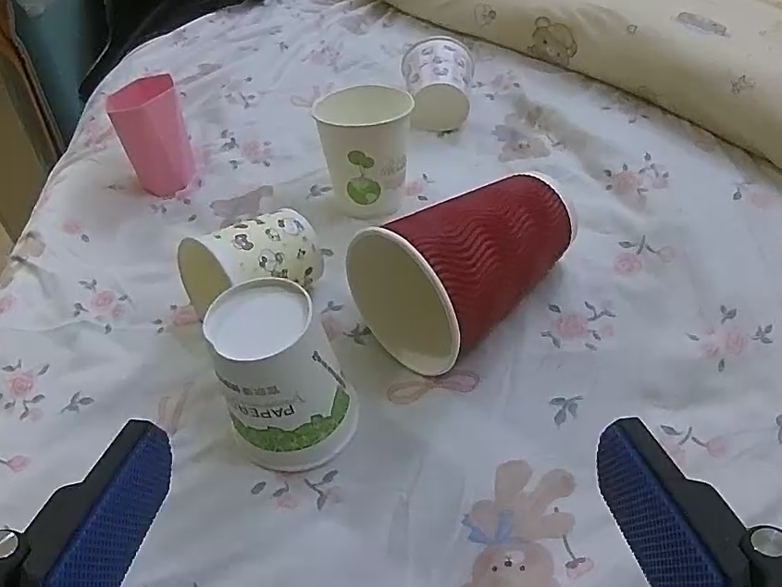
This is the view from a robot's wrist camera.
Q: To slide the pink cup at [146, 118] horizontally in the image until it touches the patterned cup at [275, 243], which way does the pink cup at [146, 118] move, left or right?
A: right
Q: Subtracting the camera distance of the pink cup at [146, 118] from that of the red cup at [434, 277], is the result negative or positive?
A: negative
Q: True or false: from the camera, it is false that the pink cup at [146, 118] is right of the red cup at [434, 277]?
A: true
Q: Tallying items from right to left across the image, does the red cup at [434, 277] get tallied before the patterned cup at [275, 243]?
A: yes
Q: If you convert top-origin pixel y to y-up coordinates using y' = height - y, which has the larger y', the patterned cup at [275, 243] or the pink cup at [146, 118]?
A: the pink cup
